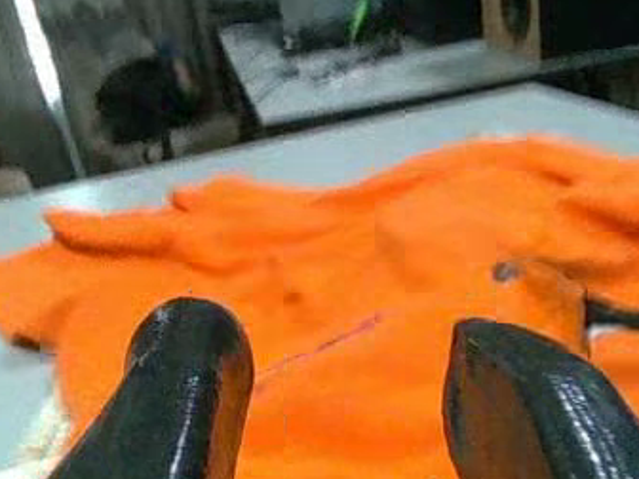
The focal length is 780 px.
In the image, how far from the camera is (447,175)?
0.496 m

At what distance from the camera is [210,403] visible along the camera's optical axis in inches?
2.93

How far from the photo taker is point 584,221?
40.6 cm

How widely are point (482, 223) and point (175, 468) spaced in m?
0.343

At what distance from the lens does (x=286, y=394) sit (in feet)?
0.998

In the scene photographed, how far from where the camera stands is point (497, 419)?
84 millimetres

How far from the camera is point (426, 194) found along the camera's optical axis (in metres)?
0.444

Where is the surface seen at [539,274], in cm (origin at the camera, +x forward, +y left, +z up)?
(35.3, -9.9, -1.7)

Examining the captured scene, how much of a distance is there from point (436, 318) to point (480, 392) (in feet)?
0.798

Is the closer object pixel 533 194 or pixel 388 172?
pixel 533 194

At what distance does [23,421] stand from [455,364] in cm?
37.0

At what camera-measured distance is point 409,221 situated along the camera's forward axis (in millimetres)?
403

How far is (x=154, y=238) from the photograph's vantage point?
0.579 m

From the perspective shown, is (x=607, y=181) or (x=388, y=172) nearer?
(x=607, y=181)

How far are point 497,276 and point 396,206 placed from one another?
0.091 meters

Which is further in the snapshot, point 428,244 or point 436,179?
point 436,179

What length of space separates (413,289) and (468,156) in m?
0.190

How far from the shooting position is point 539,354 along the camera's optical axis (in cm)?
8.4

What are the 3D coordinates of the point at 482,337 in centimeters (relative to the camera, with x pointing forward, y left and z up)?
(9.4, -2.0, -1.2)

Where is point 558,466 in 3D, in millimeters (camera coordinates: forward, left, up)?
(69, -21, -20)

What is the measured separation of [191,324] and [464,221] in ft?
1.045
